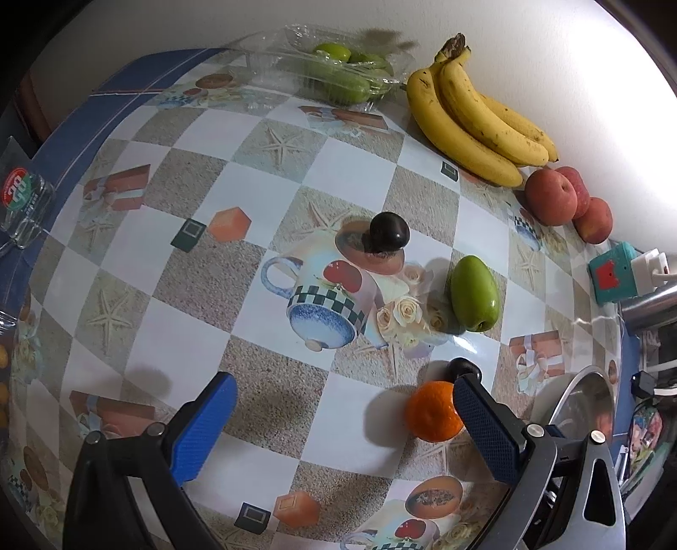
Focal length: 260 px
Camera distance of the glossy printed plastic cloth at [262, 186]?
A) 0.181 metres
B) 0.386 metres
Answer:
A)
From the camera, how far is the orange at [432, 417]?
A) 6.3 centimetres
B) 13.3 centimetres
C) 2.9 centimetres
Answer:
B)
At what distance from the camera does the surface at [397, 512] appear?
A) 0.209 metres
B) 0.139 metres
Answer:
B)
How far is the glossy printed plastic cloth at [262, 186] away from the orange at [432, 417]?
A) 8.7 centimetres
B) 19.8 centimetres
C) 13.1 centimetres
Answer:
B)
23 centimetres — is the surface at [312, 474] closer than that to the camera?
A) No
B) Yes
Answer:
B)
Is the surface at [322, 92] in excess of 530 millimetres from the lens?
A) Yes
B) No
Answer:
B)
